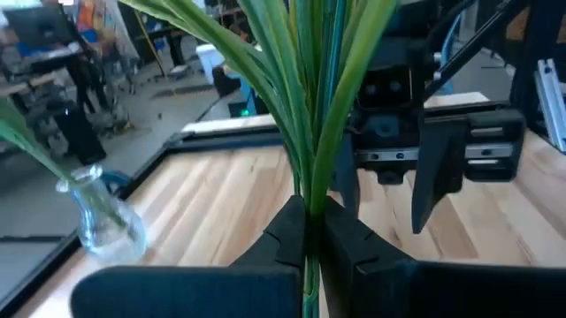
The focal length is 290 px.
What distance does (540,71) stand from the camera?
45.6cm

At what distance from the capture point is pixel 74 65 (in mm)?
3603

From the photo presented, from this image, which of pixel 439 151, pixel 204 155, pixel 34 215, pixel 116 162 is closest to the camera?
pixel 439 151

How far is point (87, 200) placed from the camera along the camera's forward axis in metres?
0.342

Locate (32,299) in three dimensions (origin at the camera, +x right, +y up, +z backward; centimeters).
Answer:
(-32.1, -17.5, -36.1)

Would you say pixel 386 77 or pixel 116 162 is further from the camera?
pixel 116 162

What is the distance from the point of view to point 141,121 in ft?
12.603

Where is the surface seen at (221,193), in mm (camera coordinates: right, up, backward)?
(-109, -53, -495)

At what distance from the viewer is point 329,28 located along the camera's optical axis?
0.084 metres

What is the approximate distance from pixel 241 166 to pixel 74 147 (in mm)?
3099

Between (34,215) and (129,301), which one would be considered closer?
(129,301)

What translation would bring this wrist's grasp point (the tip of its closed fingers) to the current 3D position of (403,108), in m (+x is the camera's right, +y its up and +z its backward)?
(0.082, 0.061, -0.113)

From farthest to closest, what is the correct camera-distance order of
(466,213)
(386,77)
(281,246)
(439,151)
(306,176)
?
(466,213) → (386,77) → (439,151) → (306,176) → (281,246)

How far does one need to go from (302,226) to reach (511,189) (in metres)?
0.424

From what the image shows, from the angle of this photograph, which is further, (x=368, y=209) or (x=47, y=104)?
(x=47, y=104)

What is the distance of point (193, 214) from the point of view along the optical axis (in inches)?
18.07

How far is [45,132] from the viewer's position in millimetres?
3391

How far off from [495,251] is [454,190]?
15.9 centimetres

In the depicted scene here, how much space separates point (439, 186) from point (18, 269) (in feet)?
8.019

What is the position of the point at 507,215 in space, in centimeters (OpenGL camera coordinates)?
(26.7, -6.5, -34.1)

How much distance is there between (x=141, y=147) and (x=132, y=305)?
3406mm

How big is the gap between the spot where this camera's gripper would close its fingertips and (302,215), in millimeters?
24

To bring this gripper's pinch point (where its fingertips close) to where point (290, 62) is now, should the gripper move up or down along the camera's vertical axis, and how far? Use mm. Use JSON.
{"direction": "up", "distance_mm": 49}

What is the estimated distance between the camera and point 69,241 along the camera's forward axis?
428 mm

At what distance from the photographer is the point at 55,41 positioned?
351.3 cm

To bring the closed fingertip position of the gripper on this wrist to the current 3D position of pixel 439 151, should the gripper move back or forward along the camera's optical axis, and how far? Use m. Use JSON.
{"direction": "forward", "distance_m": 0.079}

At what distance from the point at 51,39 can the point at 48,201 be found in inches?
89.66
